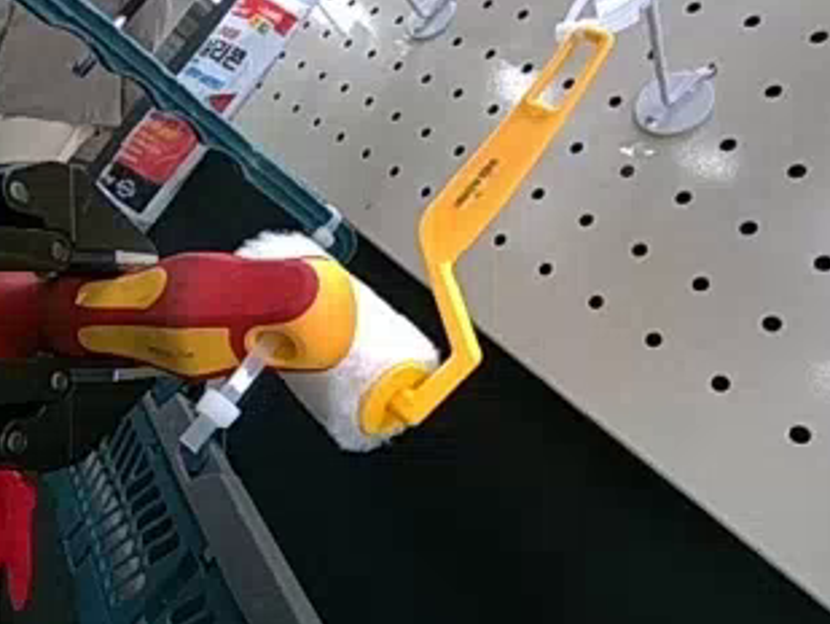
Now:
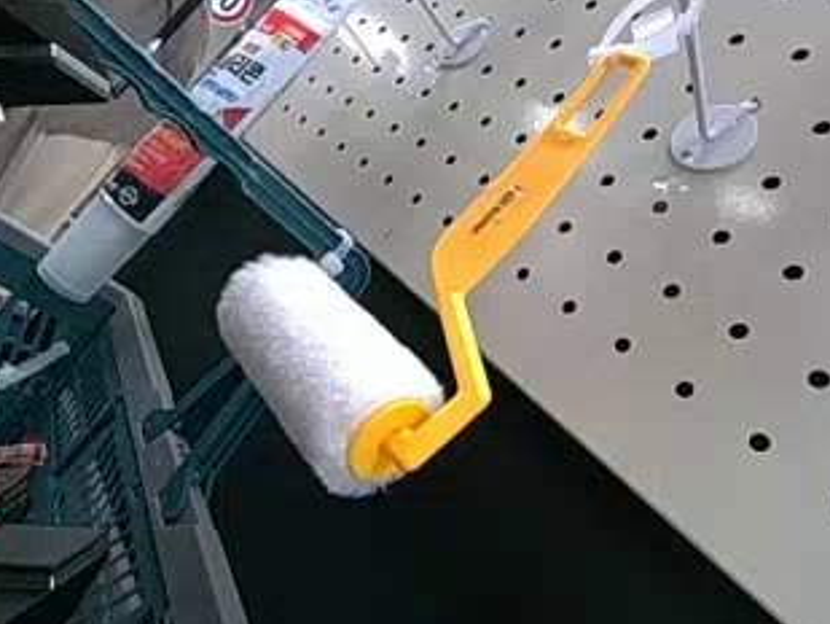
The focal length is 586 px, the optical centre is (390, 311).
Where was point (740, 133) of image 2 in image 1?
[697, 97]
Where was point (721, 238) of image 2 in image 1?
[683, 198]
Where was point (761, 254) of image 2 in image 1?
[719, 212]
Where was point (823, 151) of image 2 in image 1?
[774, 114]
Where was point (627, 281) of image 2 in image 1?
[598, 242]
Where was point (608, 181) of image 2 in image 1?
[577, 148]
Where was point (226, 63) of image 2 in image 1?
[207, 50]
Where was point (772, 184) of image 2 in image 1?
[728, 146]
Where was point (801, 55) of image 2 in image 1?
[753, 22]
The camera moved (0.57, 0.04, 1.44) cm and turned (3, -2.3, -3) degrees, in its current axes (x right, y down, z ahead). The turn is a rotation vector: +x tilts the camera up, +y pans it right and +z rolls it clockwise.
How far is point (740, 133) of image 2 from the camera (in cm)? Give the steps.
Match in image 1: (697, 97)
Lens distortion: small
Corrected for the turn = (697, 97) rotated by (-3, 2.3, 3) degrees = (732, 144)
Shift in y = 144 - 133 = 11 px
Pixels from centre = 144 - 311 = -167 px
Depth = (focal length * move down - pixels from centre * move ahead) / shift = (586 * 0.04 - (-167) * 1.44) / 11 = (23.44 - (-240.48)) / 11 = 263.92 / 11 = 24.0 cm
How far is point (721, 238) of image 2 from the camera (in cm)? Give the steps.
Match in image 1: (683, 198)
Lens distortion: small
Corrected for the turn = (683, 198) rotated by (-3, 2.3, 3) degrees = (715, 244)
Shift in x = 715 - 721 = -6 px, too small to triangulate
Depth by eye: about 23.5 cm
